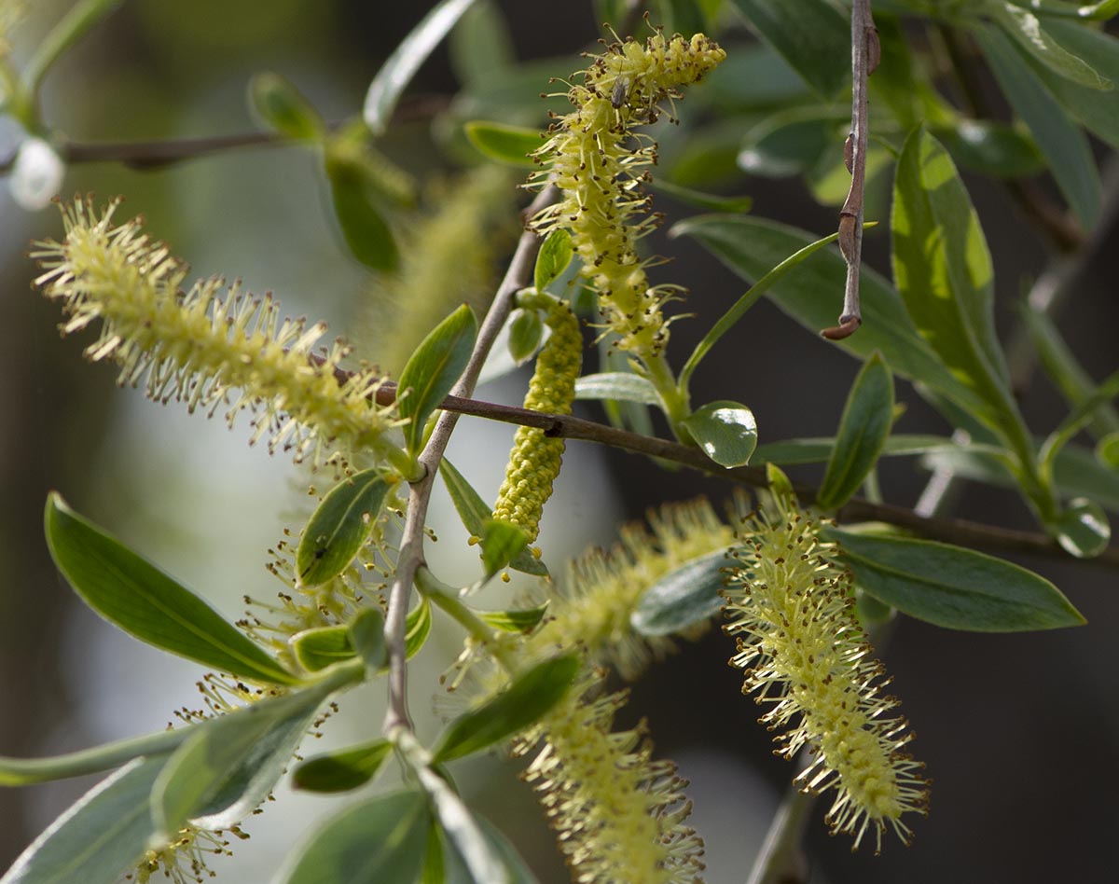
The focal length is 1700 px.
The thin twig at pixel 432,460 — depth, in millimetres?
Approximately 151 millimetres.

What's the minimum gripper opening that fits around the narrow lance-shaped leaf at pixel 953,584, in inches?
I'd put it at 0.3 inches.

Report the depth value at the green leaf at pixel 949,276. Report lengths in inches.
Somewhere near 7.2 inches.

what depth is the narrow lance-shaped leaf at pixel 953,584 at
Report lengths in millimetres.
I'd say 166 millimetres.

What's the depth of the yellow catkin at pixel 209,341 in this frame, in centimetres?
It's roughly 14.6 centimetres from the lens.

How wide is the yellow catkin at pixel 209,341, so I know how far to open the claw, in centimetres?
Somewhere near 1.1 centimetres.

